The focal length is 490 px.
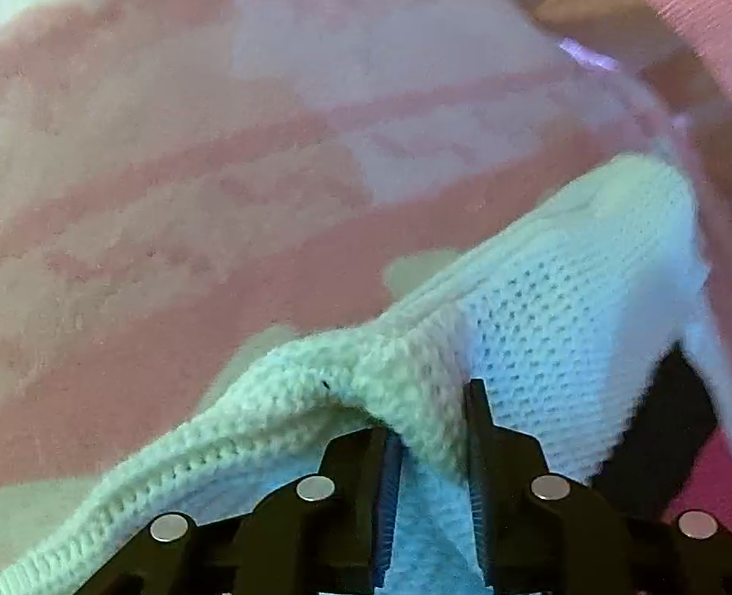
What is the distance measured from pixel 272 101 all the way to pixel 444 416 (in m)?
0.114

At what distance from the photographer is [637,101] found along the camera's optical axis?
9.98 inches

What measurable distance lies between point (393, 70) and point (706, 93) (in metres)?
0.183

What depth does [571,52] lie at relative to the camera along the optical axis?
0.244 m

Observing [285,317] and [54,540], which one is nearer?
[54,540]

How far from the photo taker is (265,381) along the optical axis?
0.120 meters

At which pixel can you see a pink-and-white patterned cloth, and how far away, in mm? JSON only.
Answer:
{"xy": [117, 111], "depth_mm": 128}

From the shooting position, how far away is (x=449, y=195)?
177mm

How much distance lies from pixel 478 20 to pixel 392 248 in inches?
5.51

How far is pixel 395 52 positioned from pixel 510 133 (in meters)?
0.064

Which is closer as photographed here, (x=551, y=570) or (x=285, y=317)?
(x=551, y=570)

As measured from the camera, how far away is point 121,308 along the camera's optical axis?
11.8 centimetres

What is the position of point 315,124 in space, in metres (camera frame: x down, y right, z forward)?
(-0.059, -0.018, 0.158)

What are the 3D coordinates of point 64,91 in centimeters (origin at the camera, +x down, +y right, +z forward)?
(-6.1, -9.6, 12.0)

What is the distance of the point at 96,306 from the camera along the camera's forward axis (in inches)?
4.53

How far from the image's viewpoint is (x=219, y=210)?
0.137 m

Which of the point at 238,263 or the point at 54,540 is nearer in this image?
the point at 54,540

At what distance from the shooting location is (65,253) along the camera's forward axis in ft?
0.371
